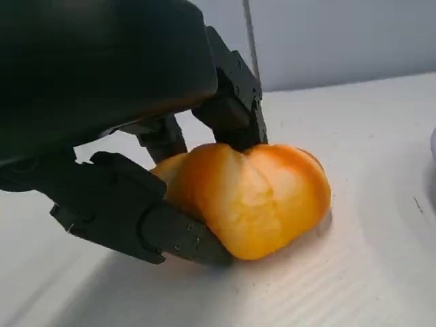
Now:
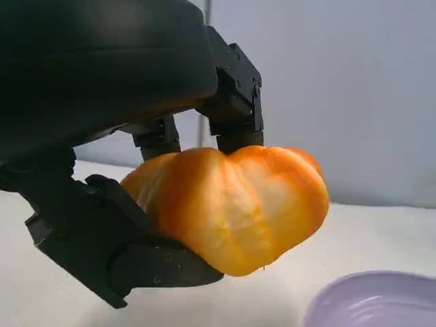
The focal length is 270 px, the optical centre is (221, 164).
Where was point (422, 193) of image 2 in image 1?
out of view
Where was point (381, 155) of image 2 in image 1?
out of view
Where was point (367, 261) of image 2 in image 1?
out of view
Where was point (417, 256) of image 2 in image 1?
out of view
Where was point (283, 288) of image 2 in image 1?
[391, 155]
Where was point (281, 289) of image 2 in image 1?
[390, 156]
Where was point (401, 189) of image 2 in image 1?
out of view
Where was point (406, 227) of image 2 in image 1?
out of view
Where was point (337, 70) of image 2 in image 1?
out of view
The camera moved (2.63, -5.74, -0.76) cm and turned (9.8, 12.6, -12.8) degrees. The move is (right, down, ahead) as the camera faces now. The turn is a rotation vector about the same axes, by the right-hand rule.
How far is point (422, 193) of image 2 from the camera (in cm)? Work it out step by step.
In image 1: out of view, so can't triangulate
Depth: about 44.3 cm
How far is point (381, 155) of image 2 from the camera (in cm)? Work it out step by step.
In image 1: out of view, so can't triangulate
Depth: about 42.3 cm
